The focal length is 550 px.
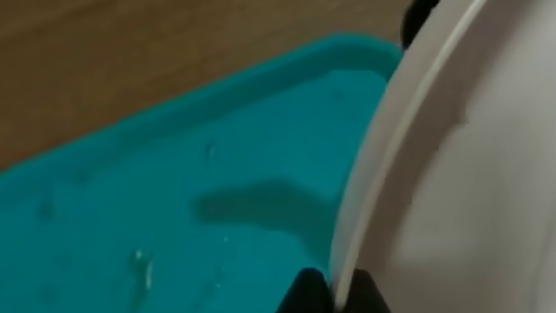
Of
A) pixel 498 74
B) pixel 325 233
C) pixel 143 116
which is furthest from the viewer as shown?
pixel 143 116

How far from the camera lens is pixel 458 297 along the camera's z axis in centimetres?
11.9

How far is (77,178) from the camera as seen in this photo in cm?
34.8

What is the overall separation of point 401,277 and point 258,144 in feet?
0.67

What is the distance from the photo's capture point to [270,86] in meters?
0.31

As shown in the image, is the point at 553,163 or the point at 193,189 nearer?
the point at 553,163

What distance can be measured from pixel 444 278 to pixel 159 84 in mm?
258

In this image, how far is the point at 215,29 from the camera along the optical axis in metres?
0.33

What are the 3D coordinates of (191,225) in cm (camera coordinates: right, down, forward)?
(-4.7, 3.8, 31.6)

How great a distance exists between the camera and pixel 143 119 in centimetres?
33.8

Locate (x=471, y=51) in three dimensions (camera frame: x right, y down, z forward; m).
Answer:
(0.036, -0.019, 0.096)

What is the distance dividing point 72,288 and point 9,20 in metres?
0.19

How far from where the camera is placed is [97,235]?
1.104 feet

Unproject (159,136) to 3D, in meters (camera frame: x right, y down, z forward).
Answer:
(-0.069, -0.013, 0.332)

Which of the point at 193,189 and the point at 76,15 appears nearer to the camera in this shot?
the point at 193,189

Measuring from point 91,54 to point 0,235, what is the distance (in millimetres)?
126

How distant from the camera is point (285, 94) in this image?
0.31m

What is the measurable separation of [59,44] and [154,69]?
0.08 m

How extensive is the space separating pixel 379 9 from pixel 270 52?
0.07 m

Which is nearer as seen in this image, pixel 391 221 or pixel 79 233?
pixel 391 221

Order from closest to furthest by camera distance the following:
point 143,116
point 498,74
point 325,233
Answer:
point 498,74, point 325,233, point 143,116

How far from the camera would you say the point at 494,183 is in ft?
0.36

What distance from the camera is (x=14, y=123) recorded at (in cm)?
37.5
